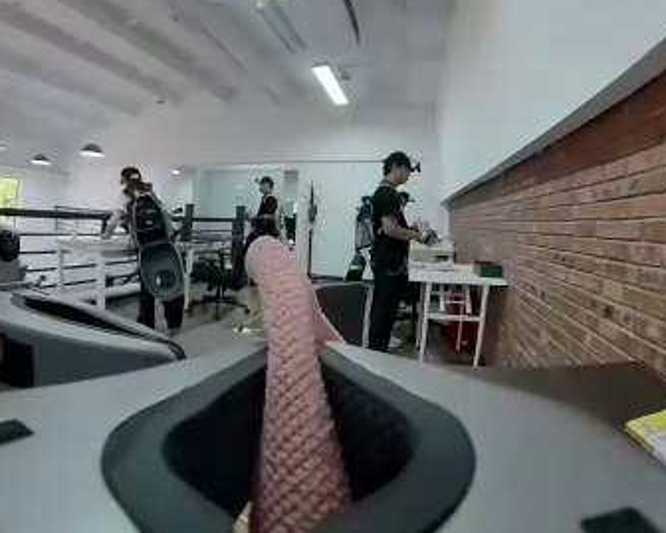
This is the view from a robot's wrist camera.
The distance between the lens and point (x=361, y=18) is 2450 millimetres.
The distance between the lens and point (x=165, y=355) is 115 millimetres.
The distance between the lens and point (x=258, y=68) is 3681 millimetres.
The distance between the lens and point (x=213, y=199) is 5074 millimetres.
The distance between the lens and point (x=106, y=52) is 2882 millimetres.
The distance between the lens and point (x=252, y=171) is 4995 millimetres.
